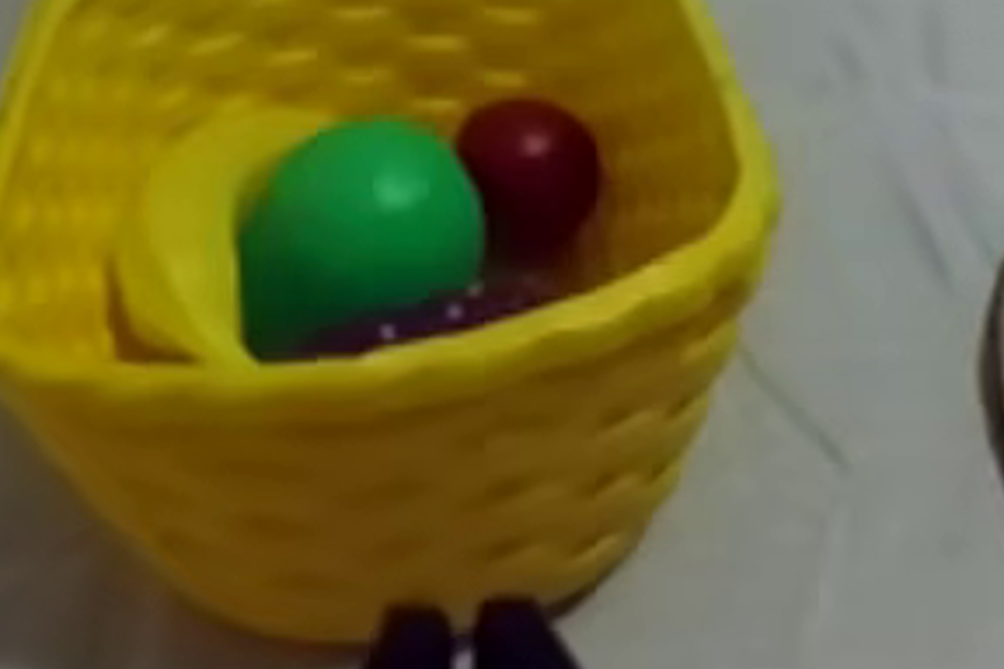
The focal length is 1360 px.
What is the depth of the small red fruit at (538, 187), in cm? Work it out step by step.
Real size: about 5.2 cm
Edges: (514, 100), (560, 264)
Size in pixels = sqrt((560 - 514)^2 + (264 - 100)^2) = 170 px
Distance = focal length * real size / size in pixels = 1360 * 5.2 / 170 = 41.6 cm
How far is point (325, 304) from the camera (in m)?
0.367
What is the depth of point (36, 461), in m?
0.377
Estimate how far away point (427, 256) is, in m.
0.371
